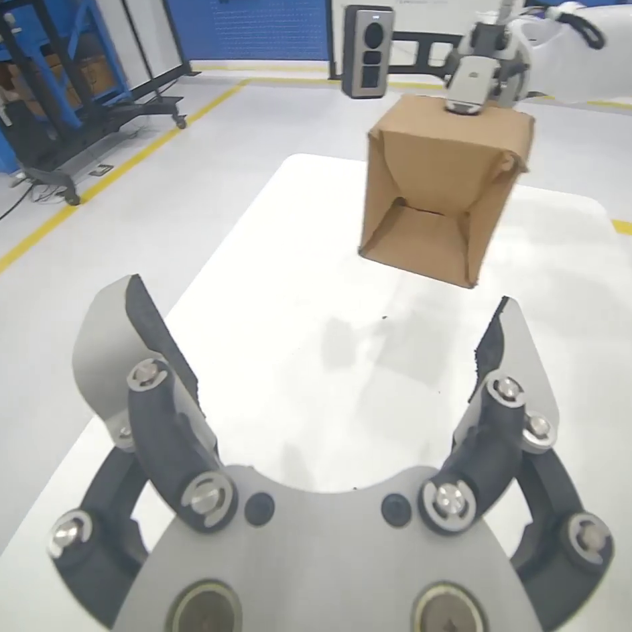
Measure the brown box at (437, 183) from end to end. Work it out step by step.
Real size ≈ 9.2 cm
Endpoints: (413, 271), (457, 115)
Apparent size = sqrt((457 - 413)^2 + (271 - 115)^2) = 162 px
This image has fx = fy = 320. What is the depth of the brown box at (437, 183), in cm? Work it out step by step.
Depth = focal length * real size / apparent size = 320 * 9.2 / 162 = 18.2 cm
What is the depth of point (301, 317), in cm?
39.2
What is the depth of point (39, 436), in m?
0.881
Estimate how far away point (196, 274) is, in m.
1.275
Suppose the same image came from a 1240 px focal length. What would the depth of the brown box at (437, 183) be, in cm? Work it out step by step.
Depth = focal length * real size / apparent size = 1240 * 9.2 / 162 = 70.4 cm
